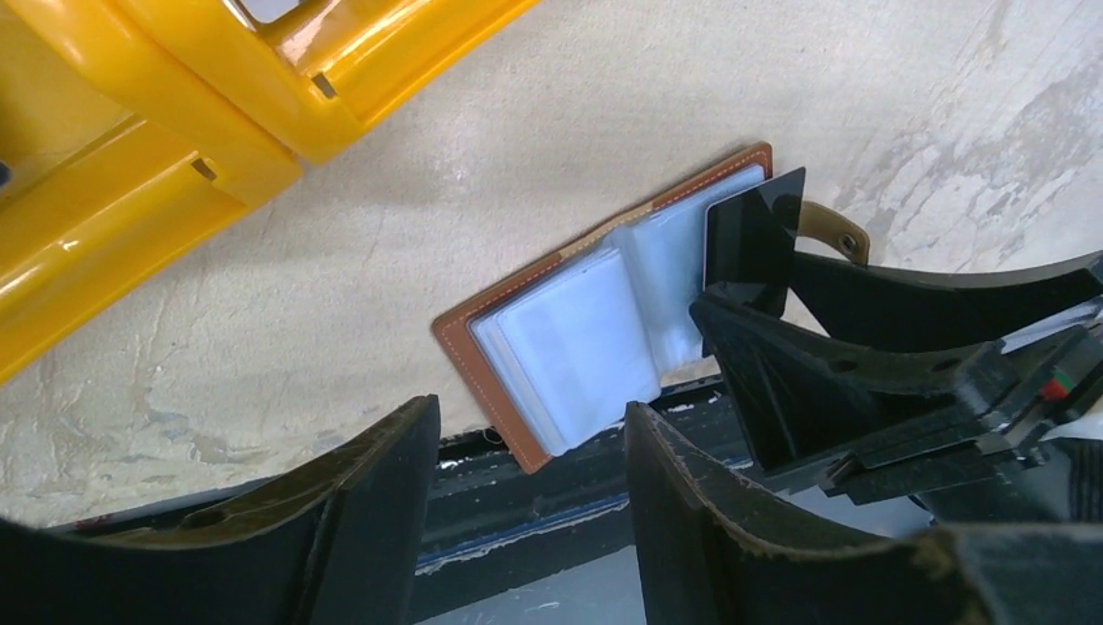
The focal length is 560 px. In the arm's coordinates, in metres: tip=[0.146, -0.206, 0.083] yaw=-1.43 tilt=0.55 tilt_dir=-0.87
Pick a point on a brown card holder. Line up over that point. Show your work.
Brown card holder: at (453, 335)
Going straight down, the gripper lands at: (440, 283)
Gap right in the image ≈ 0.002 m
Gap up in the image ≈ -0.021 m
Image right, in the arm's axes = (cos(yaw), sin(yaw)) = (cos(-1.43), sin(-1.43)) = (0.140, -0.990)
Image up, in the arm's axes = (-sin(yaw), cos(yaw)) = (0.990, 0.140)
Move = gap right × image right + gap up × image up = 0.002 × (0.140, -0.990) + (-0.021) × (0.990, 0.140) = (-0.021, -0.005) m
Target = tip + move = (0.146, -0.206) + (-0.021, -0.005) = (0.125, -0.211) m
Length of the move = √((-0.021)² + (-0.005)²) = 0.022 m
Lined up already (within 0.02 m)? 0.022 ≥ 0.02, so no
